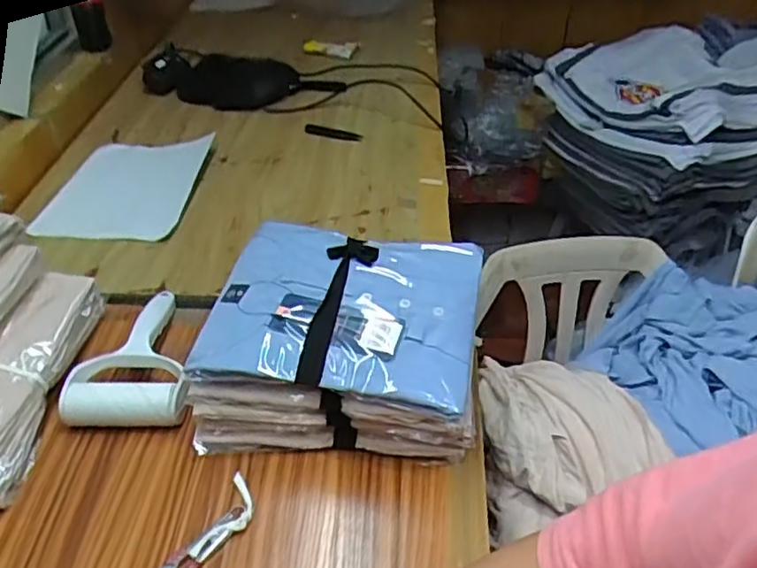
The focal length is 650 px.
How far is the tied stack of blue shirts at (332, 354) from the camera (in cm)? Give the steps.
Edge pixels: (183, 367), (473, 365)
Actual size across the line of sight ≈ 29.0 cm
Size in pixels = √((473 − 183)² + (367 − 365)²) = 290 px
Depth = focal length × actual size ÷ size in pixels = 650 × 29.0 ÷ 290 = 65.0 cm
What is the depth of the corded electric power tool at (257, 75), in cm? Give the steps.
Edge pixels: (147, 59), (345, 90)
Actual size across the line of sight ≈ 36.4 cm
Size in pixels = √((345 − 147)² + (90 − 59)²) = 200 px
Depth = focal length × actual size ÷ size in pixels = 650 × 36.4 ÷ 200 = 118.3 cm
